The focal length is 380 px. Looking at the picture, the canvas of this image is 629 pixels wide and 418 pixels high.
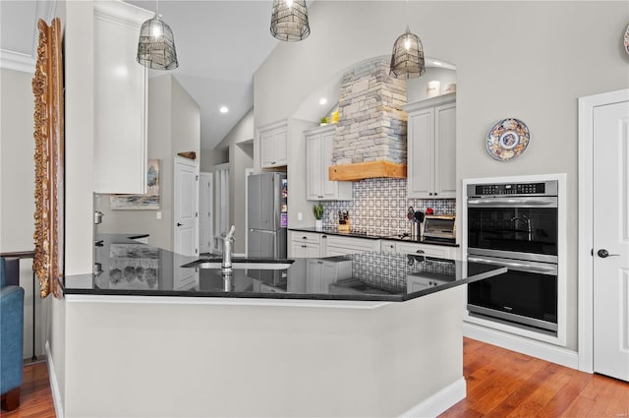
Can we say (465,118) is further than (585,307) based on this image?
Yes

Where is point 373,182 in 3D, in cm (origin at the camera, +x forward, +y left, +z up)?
(532, -82, 37)

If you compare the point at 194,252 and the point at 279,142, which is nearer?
the point at 279,142

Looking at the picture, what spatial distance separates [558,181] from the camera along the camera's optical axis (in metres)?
3.08

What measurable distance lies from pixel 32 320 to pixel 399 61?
3614mm

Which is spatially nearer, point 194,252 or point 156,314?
point 156,314

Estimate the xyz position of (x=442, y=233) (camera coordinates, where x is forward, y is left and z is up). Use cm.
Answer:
(422, -141, -27)

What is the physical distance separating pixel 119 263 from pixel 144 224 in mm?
4363

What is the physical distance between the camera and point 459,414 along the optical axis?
7.64 ft

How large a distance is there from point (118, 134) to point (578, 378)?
142 inches

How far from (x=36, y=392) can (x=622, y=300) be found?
4.19 metres

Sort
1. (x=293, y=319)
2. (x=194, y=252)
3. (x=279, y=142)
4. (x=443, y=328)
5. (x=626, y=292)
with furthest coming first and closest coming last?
(x=194, y=252) → (x=279, y=142) → (x=626, y=292) → (x=443, y=328) → (x=293, y=319)

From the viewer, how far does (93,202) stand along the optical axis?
2059 mm

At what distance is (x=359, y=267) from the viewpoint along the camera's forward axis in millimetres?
2301

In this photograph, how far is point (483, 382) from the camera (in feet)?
9.12

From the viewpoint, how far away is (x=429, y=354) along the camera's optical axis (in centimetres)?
225

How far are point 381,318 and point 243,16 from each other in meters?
5.34

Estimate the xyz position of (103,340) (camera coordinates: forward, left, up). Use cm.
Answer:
(189, 103, -65)

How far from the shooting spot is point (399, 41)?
2617 mm

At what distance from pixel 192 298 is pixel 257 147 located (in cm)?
503

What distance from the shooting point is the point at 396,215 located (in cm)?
502

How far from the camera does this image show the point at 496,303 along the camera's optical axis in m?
3.54

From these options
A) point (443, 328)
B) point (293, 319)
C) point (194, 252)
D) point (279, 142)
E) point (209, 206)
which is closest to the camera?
point (293, 319)
